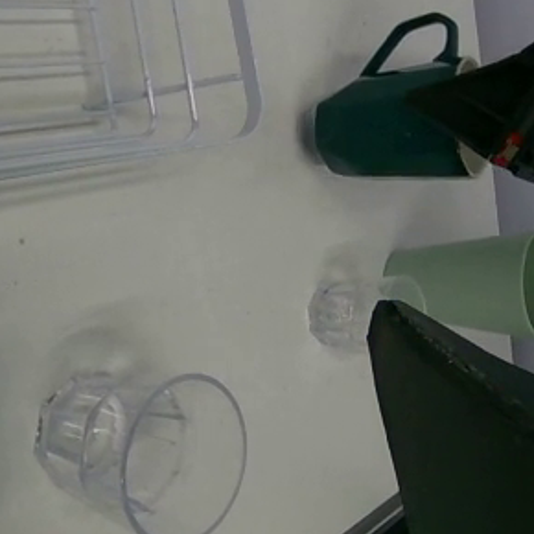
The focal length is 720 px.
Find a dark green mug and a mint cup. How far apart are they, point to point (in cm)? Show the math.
Dark green mug: pixel (369, 137), depth: about 51.6 cm
Mint cup: pixel (499, 284), depth: about 55.4 cm
Gap in the image plane: about 15.5 cm
Depth gap = 55.4 - 51.6 = 3.8 cm
Total distance = sqrt(gap in the image plane^2 + depth gap^2) = sqrt(15.5^2 + 3.8^2) = 16.0 cm
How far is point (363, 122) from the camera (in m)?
0.516
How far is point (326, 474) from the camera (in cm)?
57.2
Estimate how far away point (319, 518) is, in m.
0.562
